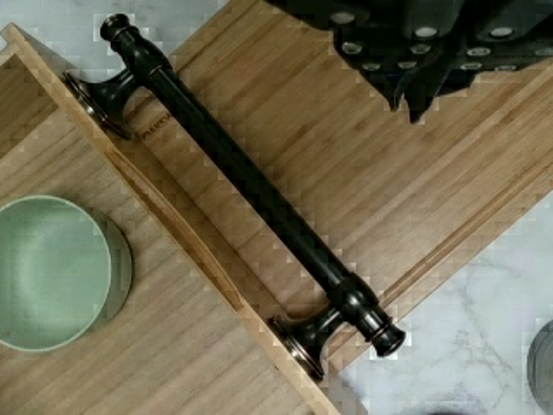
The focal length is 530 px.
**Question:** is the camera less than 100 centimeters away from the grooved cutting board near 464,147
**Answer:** Yes.

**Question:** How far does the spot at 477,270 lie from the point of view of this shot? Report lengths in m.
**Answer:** 0.44 meters.

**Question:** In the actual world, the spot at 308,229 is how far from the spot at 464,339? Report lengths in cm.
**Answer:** 17 centimeters.

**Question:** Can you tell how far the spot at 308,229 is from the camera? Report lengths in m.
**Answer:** 0.37 meters.

